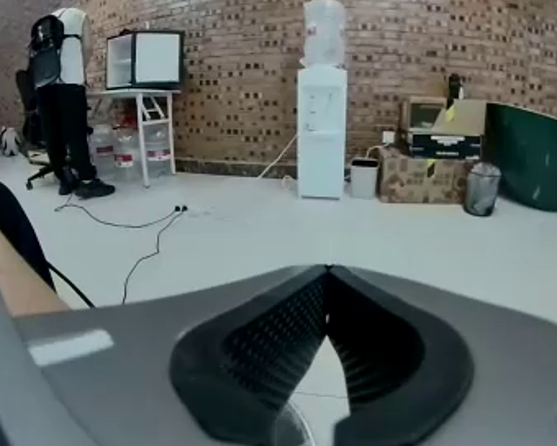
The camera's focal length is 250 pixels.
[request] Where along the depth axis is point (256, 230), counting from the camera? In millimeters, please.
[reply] 1317
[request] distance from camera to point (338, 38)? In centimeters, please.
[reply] 116
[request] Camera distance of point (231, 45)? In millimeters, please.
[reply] 1635
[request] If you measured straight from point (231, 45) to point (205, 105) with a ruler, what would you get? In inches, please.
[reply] 22
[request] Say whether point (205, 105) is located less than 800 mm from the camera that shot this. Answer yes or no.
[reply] No.
